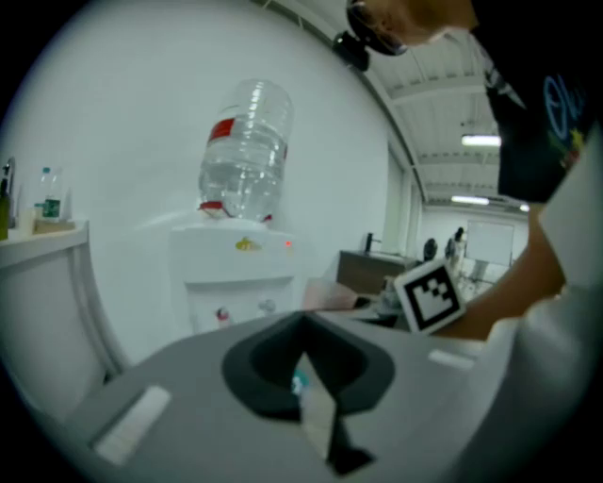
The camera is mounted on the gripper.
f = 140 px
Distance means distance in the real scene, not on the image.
Between the point at (275,154) and the point at (356,189), the distance is 0.983 meters.
The point at (275,154) has a depth from the camera of 0.346 meters.
Between the point at (377,217) and the point at (285,210), the one that comes first in depth is the point at (285,210).
In camera coordinates, the point at (354,276) has a depth of 1.022 meters.
The distance from the camera to the point at (356,189) is 1.143 meters.
Comparing the point at (405,221) and the point at (221,193), the more distant object is the point at (405,221).
Between the point at (221,193) and the point at (285,210), the distance is 0.439 meters.
